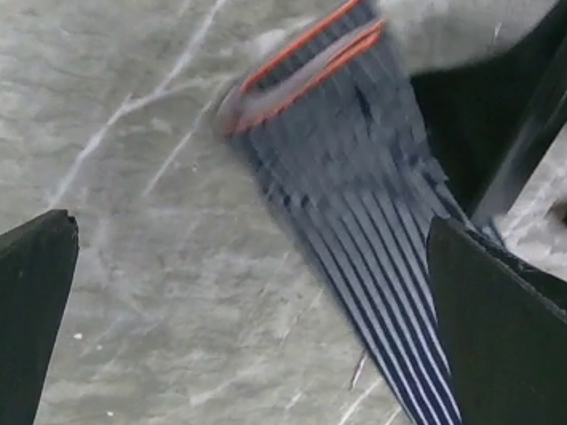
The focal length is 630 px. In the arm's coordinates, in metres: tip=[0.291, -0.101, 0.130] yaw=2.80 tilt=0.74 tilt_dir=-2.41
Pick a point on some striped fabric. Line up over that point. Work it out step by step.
Striped fabric: pixel (326, 125)
Going straight down, the gripper lands at: (144, 130)
Error right in the image ≈ 0.079 m
Error up in the image ≈ -0.002 m
Image right, in the arm's axes = (cos(yaw), sin(yaw)) = (cos(2.80), sin(2.80)) = (-0.942, 0.335)
Image up, in the arm's axes = (-sin(yaw), cos(yaw)) = (-0.335, -0.942)
Move = error right × image right + error up × image up = 0.079 × (-0.942, 0.335) + (-0.002) × (-0.335, -0.942) = (-0.074, 0.028) m
Target = tip + move = (0.291, -0.101) + (-0.074, 0.028) = (0.217, -0.073) m
Distance to move = √((-0.074)² + 0.028²) = 0.079 m
Lined up before moving (within 0.02 m)? 0.079 ≥ 0.02, so no
